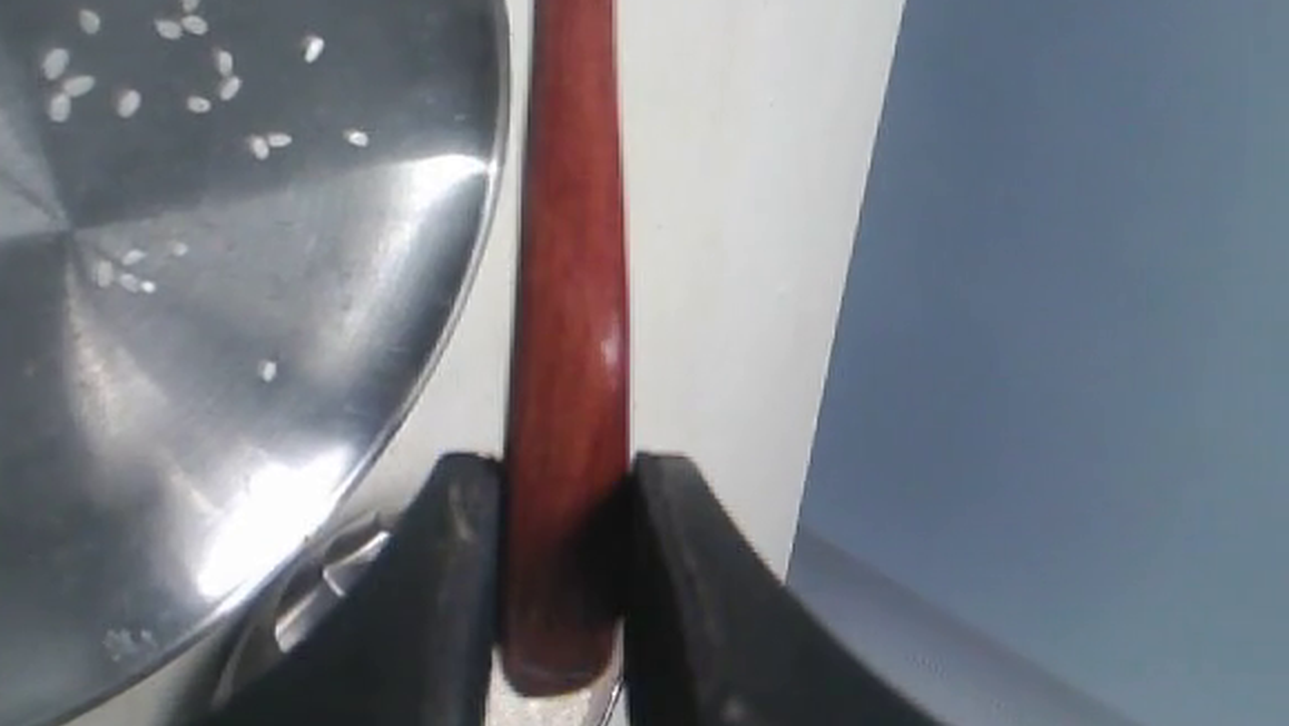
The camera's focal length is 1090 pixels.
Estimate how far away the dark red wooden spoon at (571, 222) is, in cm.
10.7
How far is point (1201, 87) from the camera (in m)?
0.668
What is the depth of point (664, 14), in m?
0.342
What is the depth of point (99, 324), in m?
0.211
